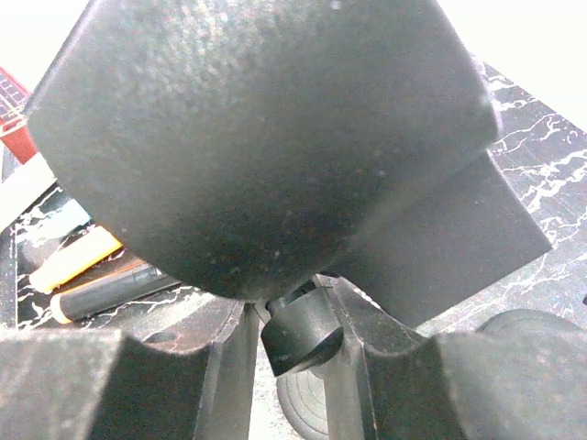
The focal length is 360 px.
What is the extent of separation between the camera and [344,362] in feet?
0.260

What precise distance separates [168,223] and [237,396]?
0.045 meters

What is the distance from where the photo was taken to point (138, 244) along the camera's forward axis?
0.239 feet

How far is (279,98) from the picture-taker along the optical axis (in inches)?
2.43

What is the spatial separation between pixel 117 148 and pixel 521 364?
2.65 inches

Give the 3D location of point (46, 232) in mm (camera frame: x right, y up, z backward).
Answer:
(-325, -11, -466)

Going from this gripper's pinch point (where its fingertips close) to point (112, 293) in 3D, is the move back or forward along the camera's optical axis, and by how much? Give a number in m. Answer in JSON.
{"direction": "forward", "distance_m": 0.224}

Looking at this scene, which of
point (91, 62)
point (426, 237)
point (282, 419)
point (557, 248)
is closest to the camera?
point (91, 62)

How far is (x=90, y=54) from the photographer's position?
0.198ft

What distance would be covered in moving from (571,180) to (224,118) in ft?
1.558

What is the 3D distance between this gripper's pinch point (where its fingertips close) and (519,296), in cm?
29.7

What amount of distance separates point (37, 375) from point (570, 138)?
554 millimetres

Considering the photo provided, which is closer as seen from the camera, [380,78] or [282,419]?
[380,78]

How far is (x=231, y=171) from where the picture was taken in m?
0.067

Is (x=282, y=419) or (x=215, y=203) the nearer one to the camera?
(x=215, y=203)

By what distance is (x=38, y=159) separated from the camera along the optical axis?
495 mm

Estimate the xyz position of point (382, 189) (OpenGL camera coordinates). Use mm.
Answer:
(18, 7, -74)

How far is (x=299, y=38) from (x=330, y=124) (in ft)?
0.049

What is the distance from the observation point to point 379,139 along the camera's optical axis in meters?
0.067

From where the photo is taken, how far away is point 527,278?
1.154ft

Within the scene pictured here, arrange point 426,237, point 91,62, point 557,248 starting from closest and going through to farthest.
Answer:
point 91,62 < point 426,237 < point 557,248

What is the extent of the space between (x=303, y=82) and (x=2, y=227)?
1.883 feet

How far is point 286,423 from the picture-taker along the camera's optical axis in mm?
311

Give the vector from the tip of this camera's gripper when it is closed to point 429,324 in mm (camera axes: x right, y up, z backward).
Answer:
(131, -77, -191)

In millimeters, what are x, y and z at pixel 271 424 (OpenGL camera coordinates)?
(-20, -176, -313)

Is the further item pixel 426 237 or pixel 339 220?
pixel 426 237

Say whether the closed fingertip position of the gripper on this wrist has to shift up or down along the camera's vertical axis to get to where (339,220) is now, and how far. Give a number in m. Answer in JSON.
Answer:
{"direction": "up", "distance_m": 0.020}
